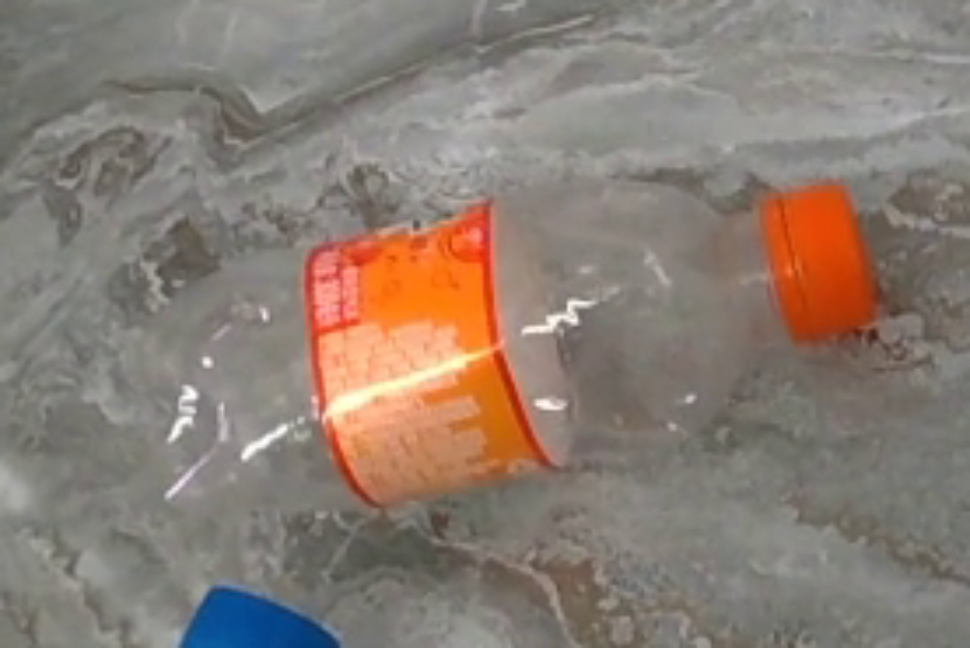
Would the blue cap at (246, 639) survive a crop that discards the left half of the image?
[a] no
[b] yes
a
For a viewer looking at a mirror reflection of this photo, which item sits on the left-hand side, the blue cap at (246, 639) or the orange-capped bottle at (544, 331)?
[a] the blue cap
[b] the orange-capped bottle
b
